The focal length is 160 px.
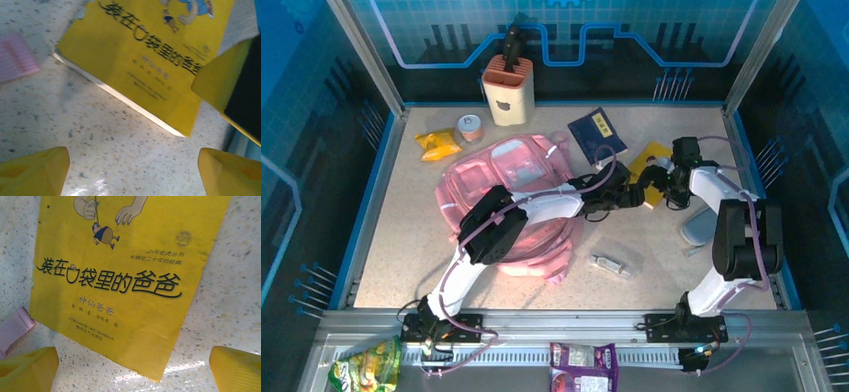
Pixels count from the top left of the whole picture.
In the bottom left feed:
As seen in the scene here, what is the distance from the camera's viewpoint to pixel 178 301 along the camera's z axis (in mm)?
117

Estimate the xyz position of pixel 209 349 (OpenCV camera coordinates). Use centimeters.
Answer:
(6.0, 4.1, 12.1)

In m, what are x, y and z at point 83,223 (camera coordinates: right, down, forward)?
(-0.041, -0.061, 0.135)

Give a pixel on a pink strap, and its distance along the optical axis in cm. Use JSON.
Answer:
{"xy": [12, 326], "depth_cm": 18.9}

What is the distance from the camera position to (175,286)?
0.116 meters

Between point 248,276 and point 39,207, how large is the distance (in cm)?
18.5

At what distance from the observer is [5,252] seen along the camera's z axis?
0.571 ft

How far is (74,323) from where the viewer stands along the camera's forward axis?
0.499 feet

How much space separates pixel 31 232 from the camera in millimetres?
158

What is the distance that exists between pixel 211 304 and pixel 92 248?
0.342ft

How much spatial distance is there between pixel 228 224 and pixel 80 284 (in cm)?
12.3

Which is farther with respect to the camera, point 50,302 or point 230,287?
point 50,302

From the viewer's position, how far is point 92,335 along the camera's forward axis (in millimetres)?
146

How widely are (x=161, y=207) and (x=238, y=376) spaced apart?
4.37 inches

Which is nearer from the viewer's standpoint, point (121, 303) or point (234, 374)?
point (234, 374)

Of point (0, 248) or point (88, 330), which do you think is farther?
point (0, 248)

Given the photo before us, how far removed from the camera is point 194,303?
4.71 inches

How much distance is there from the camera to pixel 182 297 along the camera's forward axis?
11.6 cm
